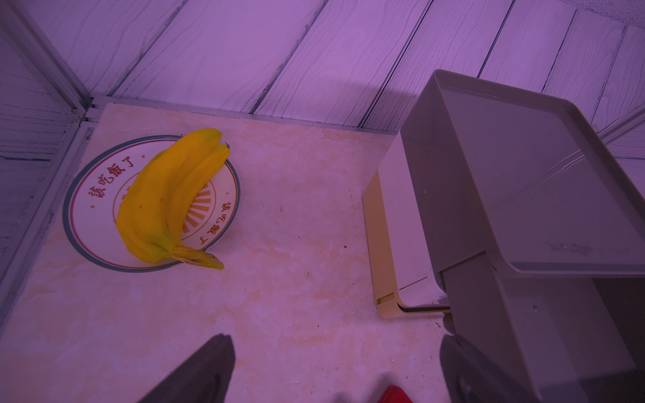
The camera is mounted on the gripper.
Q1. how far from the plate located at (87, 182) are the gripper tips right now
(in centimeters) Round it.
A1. 38 cm

